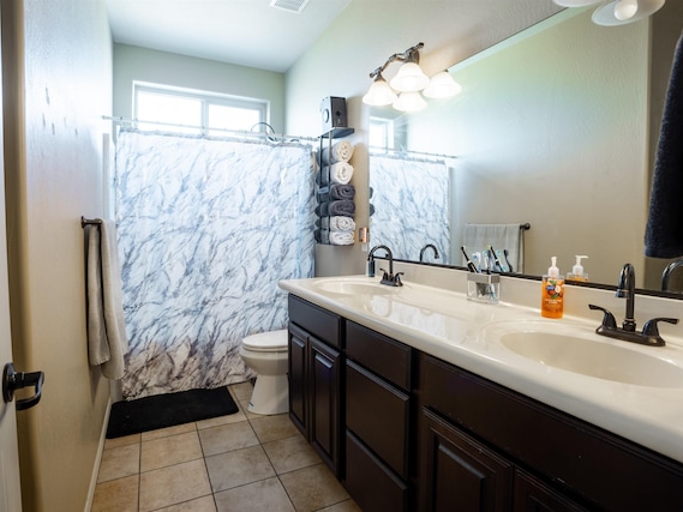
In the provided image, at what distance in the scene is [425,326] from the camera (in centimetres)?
118

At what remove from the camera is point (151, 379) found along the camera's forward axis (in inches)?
108

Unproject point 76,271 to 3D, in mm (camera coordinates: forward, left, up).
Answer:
(1533, 1002, -59)

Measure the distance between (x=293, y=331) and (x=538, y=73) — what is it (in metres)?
1.61

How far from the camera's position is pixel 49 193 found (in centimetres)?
113

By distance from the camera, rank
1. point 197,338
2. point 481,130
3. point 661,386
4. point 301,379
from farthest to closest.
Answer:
1. point 197,338
2. point 301,379
3. point 481,130
4. point 661,386

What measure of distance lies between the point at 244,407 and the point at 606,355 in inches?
85.6

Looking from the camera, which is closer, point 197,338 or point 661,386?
point 661,386

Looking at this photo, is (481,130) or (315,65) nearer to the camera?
(481,130)

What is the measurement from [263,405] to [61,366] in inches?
57.5

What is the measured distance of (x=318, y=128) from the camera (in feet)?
10.00

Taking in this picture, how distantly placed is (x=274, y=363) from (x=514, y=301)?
4.95 ft

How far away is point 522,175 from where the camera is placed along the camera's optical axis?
60.0 inches

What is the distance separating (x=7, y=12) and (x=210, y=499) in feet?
5.88

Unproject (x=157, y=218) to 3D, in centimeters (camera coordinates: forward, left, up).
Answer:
(266, 121, 25)

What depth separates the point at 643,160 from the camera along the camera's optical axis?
1.14m

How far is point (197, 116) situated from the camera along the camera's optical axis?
3774mm

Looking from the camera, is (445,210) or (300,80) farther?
(300,80)

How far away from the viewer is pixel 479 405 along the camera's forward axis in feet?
3.05

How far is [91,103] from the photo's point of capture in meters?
1.98

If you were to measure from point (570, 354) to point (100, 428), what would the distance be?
2174mm

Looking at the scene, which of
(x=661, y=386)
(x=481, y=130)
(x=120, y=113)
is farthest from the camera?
(x=120, y=113)

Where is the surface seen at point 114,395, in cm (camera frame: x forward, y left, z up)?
(263, 147, -90)
